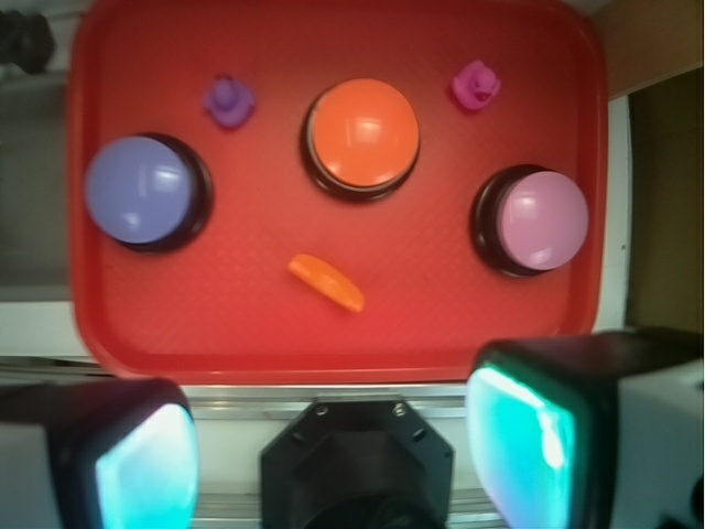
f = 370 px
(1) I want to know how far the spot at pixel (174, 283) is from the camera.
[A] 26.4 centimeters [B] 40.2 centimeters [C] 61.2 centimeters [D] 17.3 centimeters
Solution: [A]
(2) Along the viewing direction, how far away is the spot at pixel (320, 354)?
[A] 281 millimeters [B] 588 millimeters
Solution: [A]
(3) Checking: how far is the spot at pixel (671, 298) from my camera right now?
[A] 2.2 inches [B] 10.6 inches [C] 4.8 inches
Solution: [B]
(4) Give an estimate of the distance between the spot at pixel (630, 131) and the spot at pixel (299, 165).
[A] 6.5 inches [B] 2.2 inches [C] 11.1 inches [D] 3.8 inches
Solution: [C]
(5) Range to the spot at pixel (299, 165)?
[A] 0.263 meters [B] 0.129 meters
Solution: [A]
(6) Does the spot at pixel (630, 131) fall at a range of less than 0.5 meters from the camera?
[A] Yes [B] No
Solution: [A]
